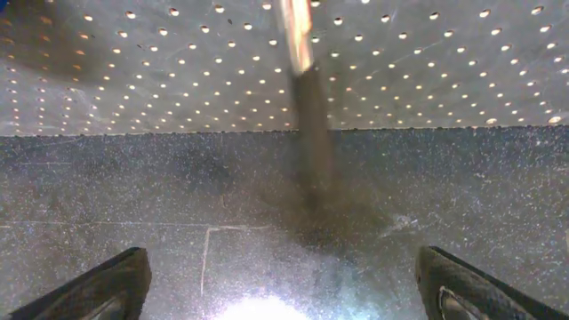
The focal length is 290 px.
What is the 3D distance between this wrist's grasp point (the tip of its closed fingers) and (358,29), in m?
0.134

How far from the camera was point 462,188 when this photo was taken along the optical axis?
0.253 m

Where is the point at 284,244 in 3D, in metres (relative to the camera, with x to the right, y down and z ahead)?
(0.002, 0.072, 0.257)

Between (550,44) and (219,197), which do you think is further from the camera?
(219,197)

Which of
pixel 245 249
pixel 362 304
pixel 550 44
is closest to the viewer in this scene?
pixel 550 44

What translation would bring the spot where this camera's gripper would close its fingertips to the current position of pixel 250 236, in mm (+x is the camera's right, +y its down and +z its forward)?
(-30, 36, 163)

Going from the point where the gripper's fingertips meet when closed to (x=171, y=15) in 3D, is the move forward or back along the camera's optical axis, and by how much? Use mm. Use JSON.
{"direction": "forward", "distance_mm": 64}

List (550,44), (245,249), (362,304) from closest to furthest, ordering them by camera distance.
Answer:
1. (550,44)
2. (362,304)
3. (245,249)

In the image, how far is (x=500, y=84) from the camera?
207mm

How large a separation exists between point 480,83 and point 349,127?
0.349 ft

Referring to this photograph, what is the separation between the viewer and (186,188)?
0.282m

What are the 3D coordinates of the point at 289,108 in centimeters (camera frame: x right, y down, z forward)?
(0.6, -4.7, 24.8)

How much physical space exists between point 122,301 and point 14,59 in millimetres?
218

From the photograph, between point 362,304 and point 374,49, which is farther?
point 362,304

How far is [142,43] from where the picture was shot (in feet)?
0.605

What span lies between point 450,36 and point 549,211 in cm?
18.3

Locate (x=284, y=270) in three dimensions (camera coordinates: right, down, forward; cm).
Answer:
(0.1, 9.3, 25.1)

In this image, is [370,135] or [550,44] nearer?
[550,44]

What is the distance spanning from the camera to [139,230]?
275 mm

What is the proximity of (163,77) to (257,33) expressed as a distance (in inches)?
3.41

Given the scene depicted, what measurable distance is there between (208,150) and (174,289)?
13.1 centimetres

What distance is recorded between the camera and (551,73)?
19.5 centimetres

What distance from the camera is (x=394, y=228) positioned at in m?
0.250

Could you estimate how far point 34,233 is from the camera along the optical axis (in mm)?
286

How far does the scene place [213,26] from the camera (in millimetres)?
170

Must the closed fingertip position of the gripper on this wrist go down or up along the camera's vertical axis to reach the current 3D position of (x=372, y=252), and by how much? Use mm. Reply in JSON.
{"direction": "down", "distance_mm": 46}

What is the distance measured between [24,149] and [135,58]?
222 mm
